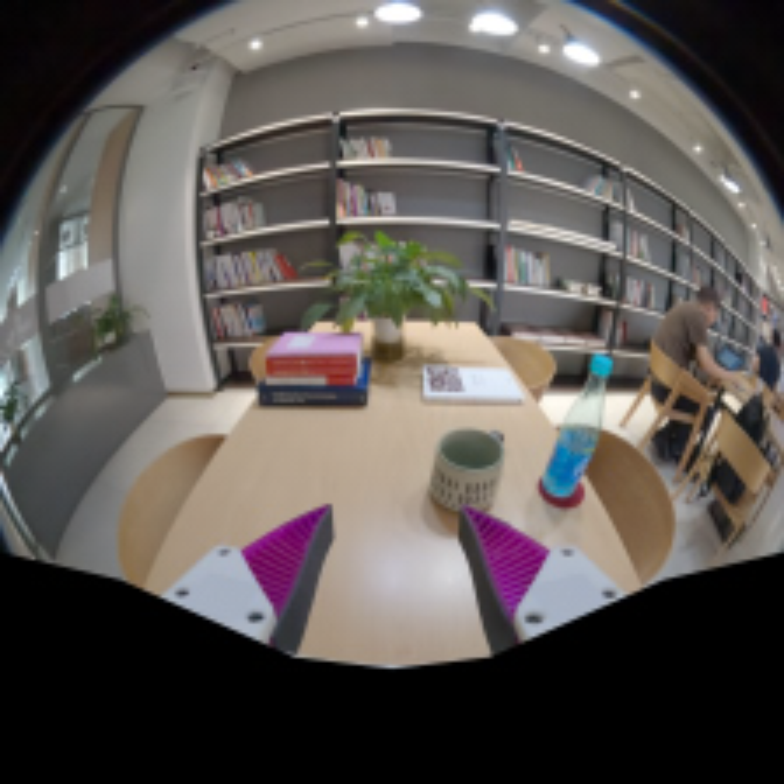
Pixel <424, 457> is 0.0 cm above the tabletop.
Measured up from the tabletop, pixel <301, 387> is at 4.8 cm.
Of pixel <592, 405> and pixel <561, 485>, pixel <592, 405> is higher.
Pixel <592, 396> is 17.9 cm above the tabletop.
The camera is 34.7 cm above the tabletop.
